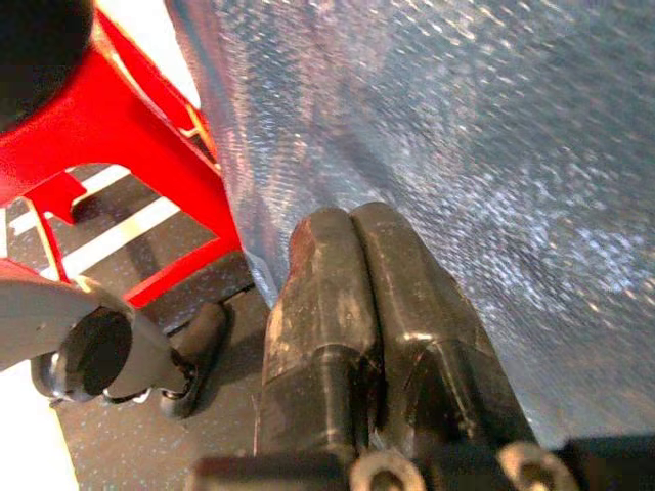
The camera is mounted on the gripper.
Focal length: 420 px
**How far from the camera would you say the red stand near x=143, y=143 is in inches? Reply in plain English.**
17.5 in from the camera.

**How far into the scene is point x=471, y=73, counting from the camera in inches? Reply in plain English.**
Approximately 5.3 in.

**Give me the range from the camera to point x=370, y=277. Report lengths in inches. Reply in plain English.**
Point x=370, y=277 sits about 2.7 in away.

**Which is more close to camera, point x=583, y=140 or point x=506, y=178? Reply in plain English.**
It's point x=583, y=140.

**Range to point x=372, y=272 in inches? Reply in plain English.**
It's about 2.7 in away.

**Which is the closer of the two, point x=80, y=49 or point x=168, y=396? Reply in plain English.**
It looks like point x=80, y=49 is nearer.

